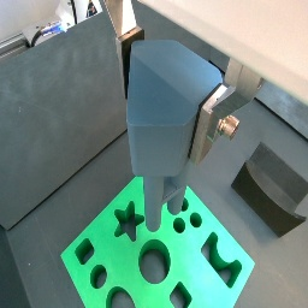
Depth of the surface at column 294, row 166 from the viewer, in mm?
~447 mm.
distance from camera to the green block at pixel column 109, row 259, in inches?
~12.1 in.
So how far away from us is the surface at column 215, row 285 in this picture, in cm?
~29.3 cm.
